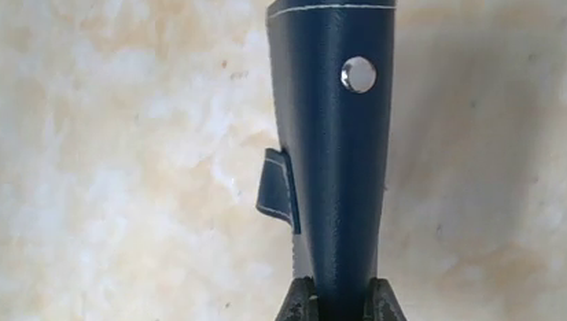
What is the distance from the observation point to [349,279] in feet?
0.394

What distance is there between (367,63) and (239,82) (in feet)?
0.536

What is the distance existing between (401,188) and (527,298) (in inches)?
2.45

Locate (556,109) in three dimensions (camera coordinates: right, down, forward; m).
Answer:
(0.095, -0.018, 0.198)

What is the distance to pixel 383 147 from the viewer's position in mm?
118

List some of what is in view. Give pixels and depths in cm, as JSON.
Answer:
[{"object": "card holder", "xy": [339, 137], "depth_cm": 11.4}]

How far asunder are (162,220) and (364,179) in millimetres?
189

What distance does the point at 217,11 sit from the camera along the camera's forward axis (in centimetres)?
27.9

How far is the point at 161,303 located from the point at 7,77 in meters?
0.162

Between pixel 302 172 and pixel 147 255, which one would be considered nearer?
pixel 302 172

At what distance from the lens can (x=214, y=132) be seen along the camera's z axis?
0.277 meters

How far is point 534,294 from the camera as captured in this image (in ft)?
0.646

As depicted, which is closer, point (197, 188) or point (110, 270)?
point (197, 188)

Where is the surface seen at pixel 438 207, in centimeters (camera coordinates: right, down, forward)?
(5.9, 1.8, 21.8)

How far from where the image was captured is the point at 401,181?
227 mm

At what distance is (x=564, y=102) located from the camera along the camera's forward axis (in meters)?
0.197

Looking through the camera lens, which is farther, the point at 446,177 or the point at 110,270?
the point at 110,270

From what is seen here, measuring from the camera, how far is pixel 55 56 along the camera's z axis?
0.335m
